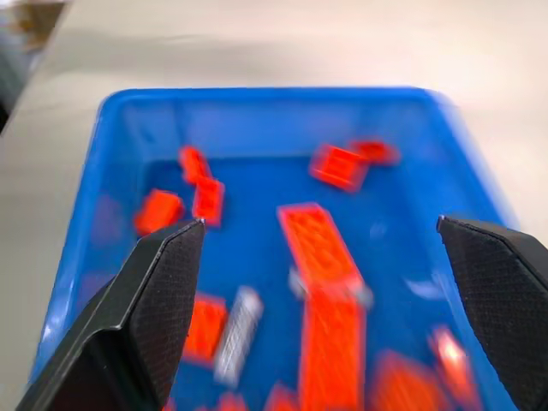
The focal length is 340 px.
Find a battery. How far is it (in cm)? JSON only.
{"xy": [236, 324], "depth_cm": 19.0}
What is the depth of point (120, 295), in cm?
6.1
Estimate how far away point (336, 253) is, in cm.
21.8
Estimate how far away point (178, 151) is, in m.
0.255
